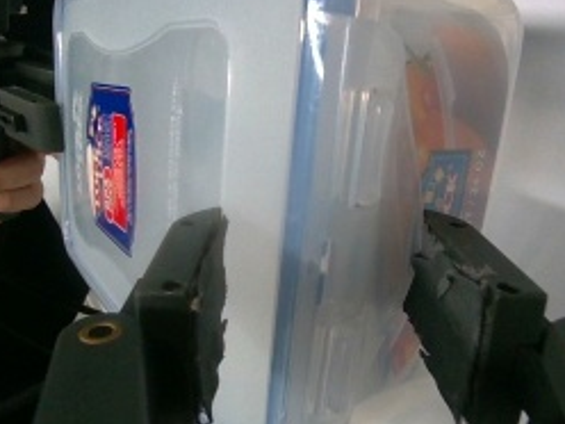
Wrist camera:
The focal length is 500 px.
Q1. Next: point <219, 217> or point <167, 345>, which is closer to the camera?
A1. Point <167, 345>

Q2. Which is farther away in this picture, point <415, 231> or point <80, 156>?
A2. Point <80, 156>

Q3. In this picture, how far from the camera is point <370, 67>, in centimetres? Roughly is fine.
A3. 8 cm

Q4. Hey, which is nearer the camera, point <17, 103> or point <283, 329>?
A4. Point <283, 329>

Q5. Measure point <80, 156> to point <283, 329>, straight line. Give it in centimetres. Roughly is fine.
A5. 17 cm

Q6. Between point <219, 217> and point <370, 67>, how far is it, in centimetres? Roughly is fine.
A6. 4 cm

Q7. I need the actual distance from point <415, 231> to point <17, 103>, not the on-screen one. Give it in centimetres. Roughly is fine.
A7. 21 cm

